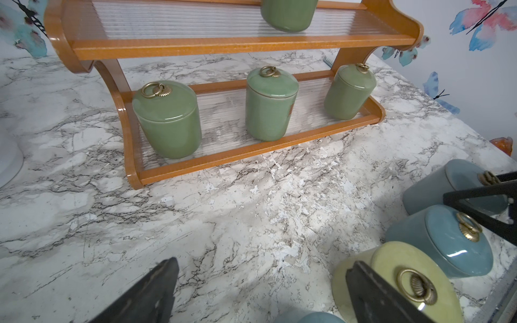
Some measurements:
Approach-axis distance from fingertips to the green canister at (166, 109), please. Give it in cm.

15.9 centimetres ahead.

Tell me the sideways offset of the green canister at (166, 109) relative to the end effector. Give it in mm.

It's 114 millimetres to the left.

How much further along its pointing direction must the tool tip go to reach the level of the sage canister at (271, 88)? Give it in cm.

Approx. 21.3 centimetres.

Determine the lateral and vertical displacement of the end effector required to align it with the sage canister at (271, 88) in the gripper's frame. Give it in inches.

The gripper should go 0.6 inches to the right and 2.4 inches up.

